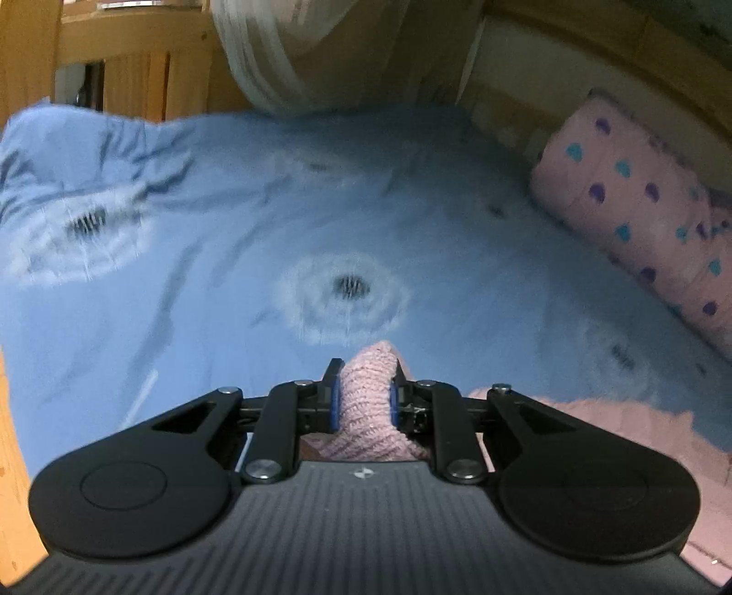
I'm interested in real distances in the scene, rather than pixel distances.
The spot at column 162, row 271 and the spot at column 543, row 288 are 0.484 meters apart.
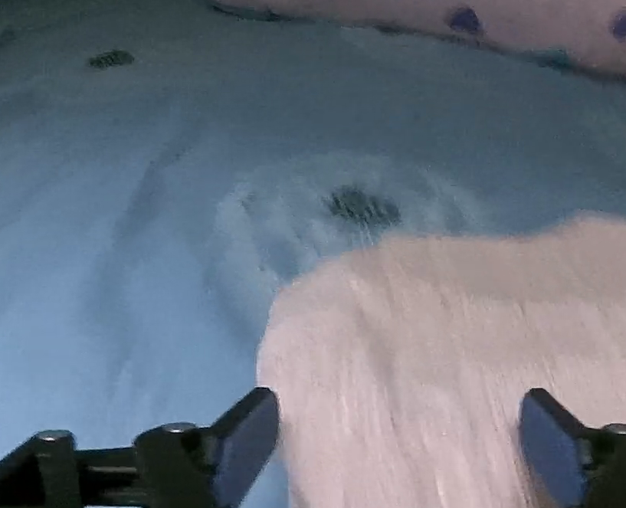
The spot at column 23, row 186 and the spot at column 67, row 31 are 0.413 meters apart.
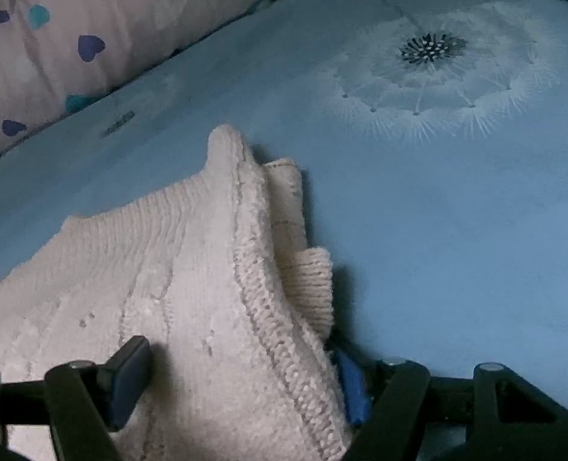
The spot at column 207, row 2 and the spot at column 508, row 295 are 0.585 meters apart.
